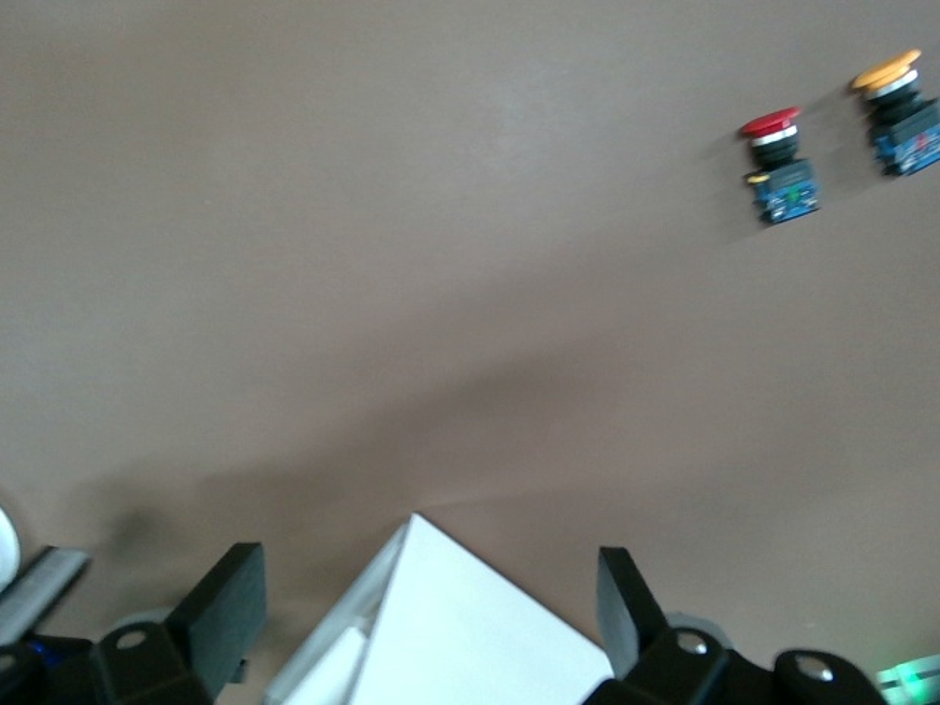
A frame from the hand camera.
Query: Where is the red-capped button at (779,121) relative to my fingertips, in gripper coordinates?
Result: Measured from the fingertips in the gripper's own frame, the red-capped button at (779,121) lies 23.6 centimeters right, 20.0 centimeters up and 26.9 centimeters forward.
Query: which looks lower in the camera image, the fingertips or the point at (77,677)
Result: In the camera image, the point at (77,677) appears lower than the fingertips.
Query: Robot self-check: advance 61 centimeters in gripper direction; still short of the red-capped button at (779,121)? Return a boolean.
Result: False
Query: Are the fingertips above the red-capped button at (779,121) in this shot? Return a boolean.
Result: False.
